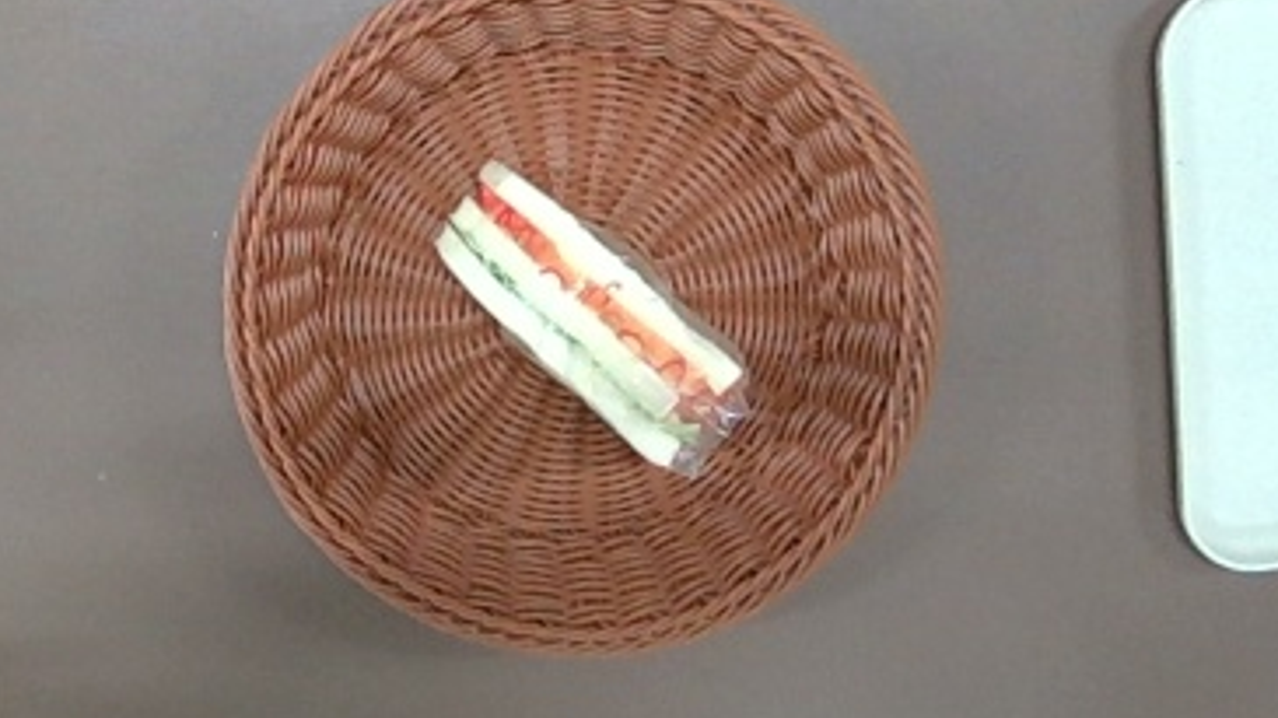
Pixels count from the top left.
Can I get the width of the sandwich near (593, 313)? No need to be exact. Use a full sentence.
The sandwich near (593, 313) is approximately 0.05 metres in width.

